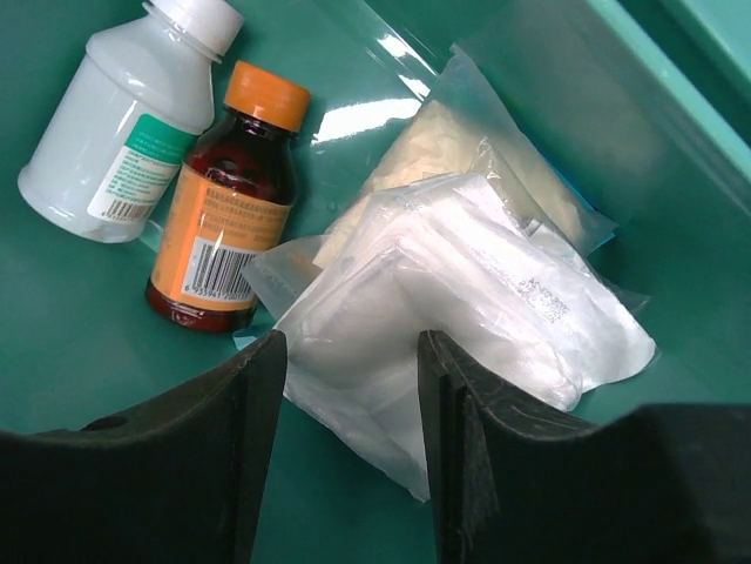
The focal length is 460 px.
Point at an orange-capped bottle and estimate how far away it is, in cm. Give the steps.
Pixel: (236, 193)
Opposite edges: (186, 327), (277, 76)
Apparent span = √((277 − 186)² + (327 − 76)²) = 267 px
Real span ≈ 9.8 cm
Distance from the camera = focal length × real span ÷ apparent span = 460 × 9.8 ÷ 267 = 16.9 cm
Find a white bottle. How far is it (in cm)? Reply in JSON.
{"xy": [136, 106], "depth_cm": 15.3}
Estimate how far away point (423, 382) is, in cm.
13.1
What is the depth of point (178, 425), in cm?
7.0
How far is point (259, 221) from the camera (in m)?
0.17
